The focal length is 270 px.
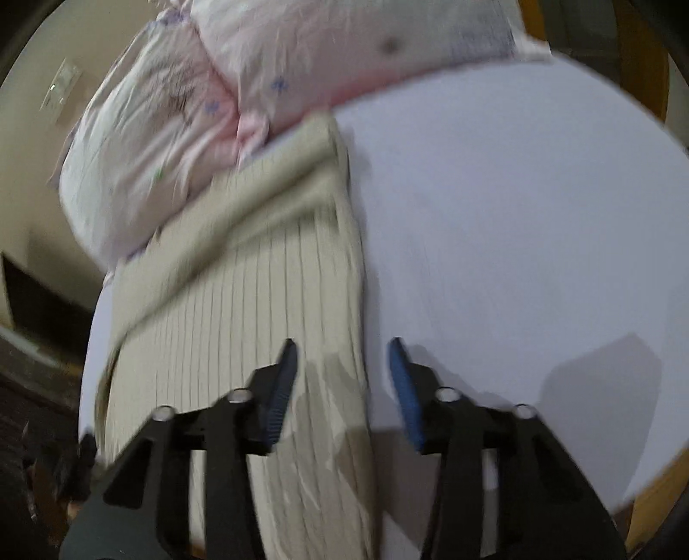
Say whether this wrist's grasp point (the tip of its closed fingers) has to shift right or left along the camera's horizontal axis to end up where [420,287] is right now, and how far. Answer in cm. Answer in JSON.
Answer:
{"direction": "right", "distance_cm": 4.4}

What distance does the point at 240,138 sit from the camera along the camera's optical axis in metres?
0.316

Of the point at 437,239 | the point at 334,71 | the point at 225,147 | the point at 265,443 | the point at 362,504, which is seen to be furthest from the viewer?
the point at 225,147

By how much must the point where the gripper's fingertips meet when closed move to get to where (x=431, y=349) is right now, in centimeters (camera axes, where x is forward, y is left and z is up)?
(0.8, -4.8, -0.1)

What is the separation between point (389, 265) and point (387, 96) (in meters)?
0.225

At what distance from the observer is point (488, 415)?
67 mm

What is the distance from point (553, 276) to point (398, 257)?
0.100 meters

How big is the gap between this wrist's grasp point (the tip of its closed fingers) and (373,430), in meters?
0.050

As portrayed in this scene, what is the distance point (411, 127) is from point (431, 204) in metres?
0.099

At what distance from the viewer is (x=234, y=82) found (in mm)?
261

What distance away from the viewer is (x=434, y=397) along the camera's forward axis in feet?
0.250

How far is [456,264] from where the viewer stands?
146 millimetres

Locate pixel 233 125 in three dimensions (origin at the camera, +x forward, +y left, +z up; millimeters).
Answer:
(313, 161, 229)

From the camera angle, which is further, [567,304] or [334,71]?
[334,71]

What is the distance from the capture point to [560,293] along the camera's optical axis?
0.113 metres

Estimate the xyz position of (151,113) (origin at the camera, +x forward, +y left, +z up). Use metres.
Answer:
(0.247, 0.278, 0.244)

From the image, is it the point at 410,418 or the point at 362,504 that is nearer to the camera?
the point at 410,418

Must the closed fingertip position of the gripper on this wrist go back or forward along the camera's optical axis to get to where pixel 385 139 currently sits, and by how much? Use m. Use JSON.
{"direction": "forward", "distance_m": 0.086}

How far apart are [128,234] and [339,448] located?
508 mm

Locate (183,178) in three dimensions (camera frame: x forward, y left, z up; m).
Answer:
(0.325, 0.241, 0.157)

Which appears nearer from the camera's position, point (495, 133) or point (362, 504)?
point (362, 504)

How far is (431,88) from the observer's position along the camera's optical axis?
0.227 m

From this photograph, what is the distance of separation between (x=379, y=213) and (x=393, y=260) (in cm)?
4.1

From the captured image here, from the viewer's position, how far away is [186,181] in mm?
331

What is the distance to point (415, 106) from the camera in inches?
8.73

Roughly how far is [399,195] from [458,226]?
5.1cm

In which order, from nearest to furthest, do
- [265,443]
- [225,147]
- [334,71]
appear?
[265,443]
[334,71]
[225,147]
